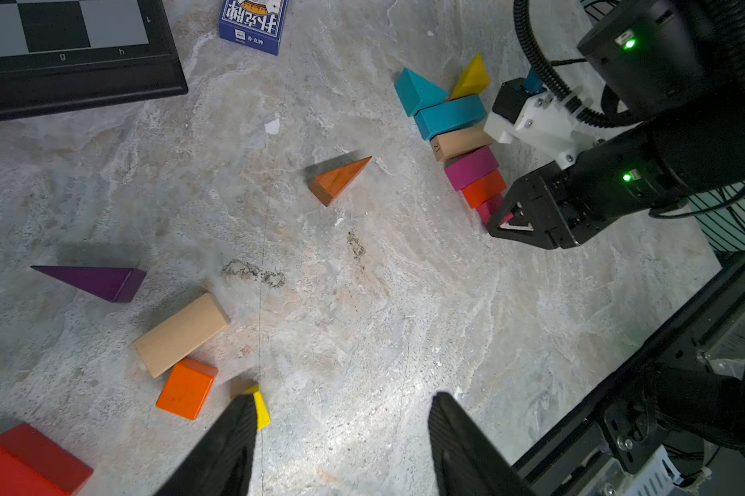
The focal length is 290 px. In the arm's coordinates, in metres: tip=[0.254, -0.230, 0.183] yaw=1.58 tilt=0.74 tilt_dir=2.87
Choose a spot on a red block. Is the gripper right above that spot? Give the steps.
Red block: at (20, 464)
Going straight down, the gripper lands at: (292, 348)
Error right in the picture ≈ -0.167 m
Error up in the picture ≈ -0.057 m
Picture right, in the arm's axes = (cos(yaw), sin(yaw)) = (cos(1.58), sin(1.58)) = (-0.009, 1.000)
Picture up, in the arm's axes = (-sin(yaw), cos(yaw)) = (-1.000, -0.009)
Move = error right · picture right + error up · picture up = -0.167 · (-0.009, 1.000) + (-0.057) · (-1.000, -0.009) = (0.059, -0.166) m
Goal = tip + move = (0.254, -0.230) + (0.059, -0.166) = (0.313, -0.396) m
Length of the move = √(0.059² + (-0.166)²) = 0.176 m
Lined up (within 0.02 m)? 0.176 ≥ 0.02, so no
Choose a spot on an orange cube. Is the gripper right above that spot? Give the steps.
Orange cube: at (188, 386)
Going straight down, the gripper lands at: (292, 348)
Error right in the picture ≈ -0.075 m
Error up in the picture ≈ -0.019 m
Picture right, in the arm's axes = (cos(yaw), sin(yaw)) = (cos(1.58), sin(1.58)) = (-0.009, 1.000)
Picture up, in the arm's axes = (-sin(yaw), cos(yaw)) = (-1.000, -0.009)
Move = error right · picture right + error up · picture up = -0.075 · (-0.009, 1.000) + (-0.019) · (-1.000, -0.009) = (0.020, -0.075) m
Goal = tip + move = (0.254, -0.230) + (0.020, -0.075) = (0.274, -0.305) m
Length of the move = √(0.020² + (-0.075)²) = 0.078 m
Lined up (within 0.02 m)? 0.078 ≥ 0.02, so no
